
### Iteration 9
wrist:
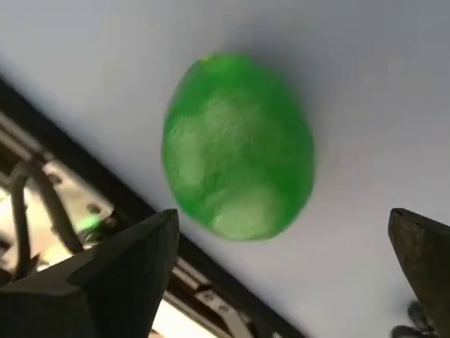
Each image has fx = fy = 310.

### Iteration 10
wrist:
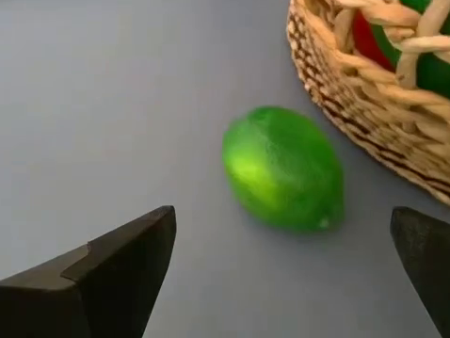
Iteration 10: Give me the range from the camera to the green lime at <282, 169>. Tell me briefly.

12.4 cm.

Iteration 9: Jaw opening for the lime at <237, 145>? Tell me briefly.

The lime at <237, 145>: about 6.2 cm.

